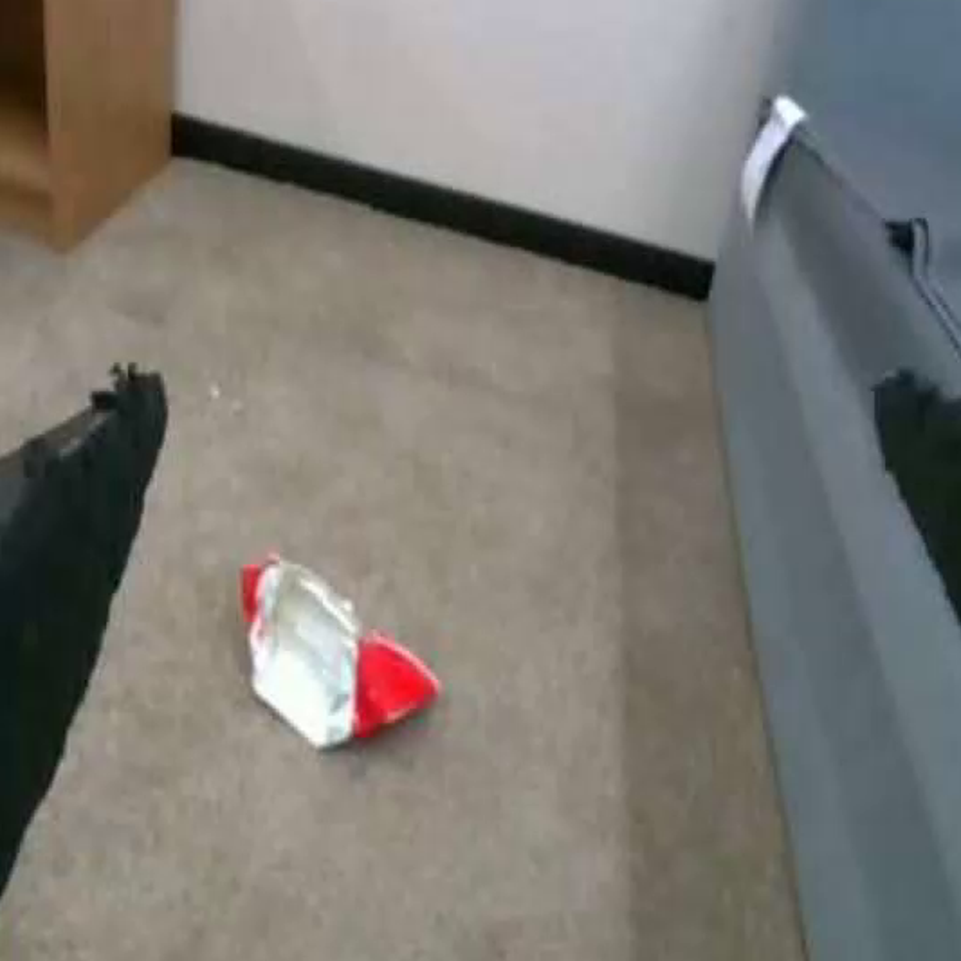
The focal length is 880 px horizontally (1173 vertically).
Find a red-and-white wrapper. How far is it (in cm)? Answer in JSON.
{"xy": [336, 678], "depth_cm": 62.1}
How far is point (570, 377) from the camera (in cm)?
107.4
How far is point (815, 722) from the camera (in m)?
0.579
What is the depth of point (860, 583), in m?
0.535
